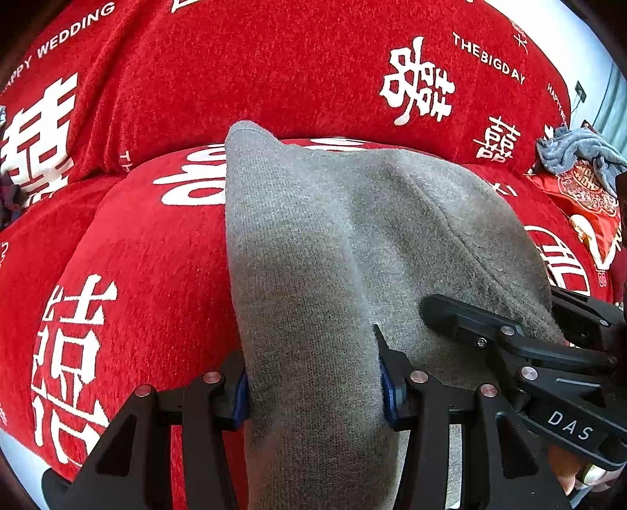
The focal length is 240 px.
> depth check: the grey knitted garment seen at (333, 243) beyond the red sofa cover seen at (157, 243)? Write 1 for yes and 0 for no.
0
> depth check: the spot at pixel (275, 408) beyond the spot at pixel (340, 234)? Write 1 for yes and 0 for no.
0
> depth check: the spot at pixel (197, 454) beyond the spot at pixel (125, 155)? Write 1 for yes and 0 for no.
0
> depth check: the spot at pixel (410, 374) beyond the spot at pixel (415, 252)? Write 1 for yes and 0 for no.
0
